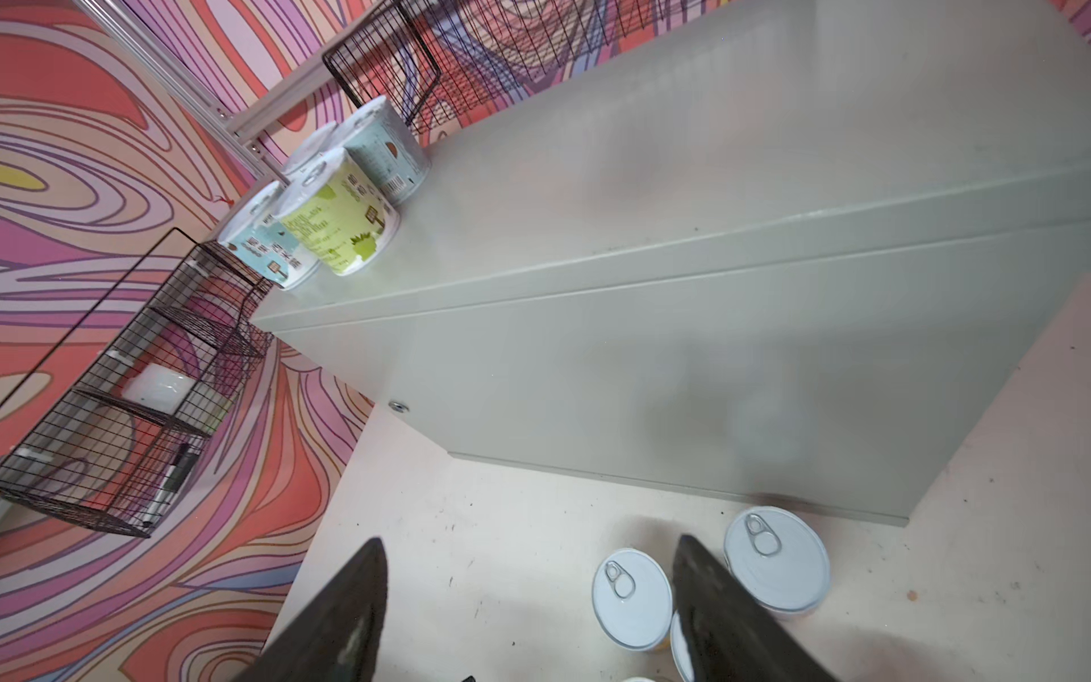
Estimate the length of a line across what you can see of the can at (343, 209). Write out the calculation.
True span ~ 6.9 cm
Opposite edges: (307, 247), (370, 181)
Span in pixels = sqrt((370 - 307)**2 + (247 - 181)**2) = 91 px
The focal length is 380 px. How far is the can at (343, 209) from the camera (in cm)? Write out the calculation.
Distance = focal length * true span / span in pixels = 380 * 6.9 / 91 = 28.8 cm
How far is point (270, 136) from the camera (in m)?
0.675
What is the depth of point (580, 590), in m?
0.428
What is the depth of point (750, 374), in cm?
22.0
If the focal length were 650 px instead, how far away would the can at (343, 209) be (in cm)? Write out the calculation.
Distance = focal length * true span / span in pixels = 650 * 6.9 / 91 = 49.3 cm
